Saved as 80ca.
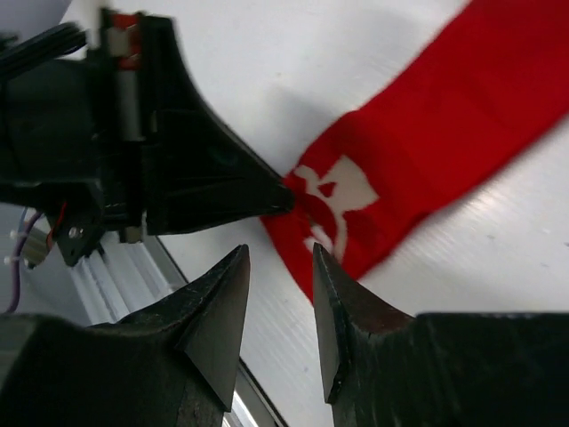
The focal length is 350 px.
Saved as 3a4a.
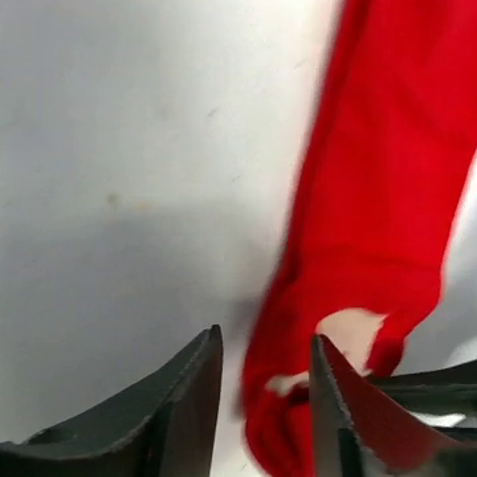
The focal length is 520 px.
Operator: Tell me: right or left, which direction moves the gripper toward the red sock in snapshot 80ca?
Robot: Right.
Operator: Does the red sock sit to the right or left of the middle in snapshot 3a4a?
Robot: Right.
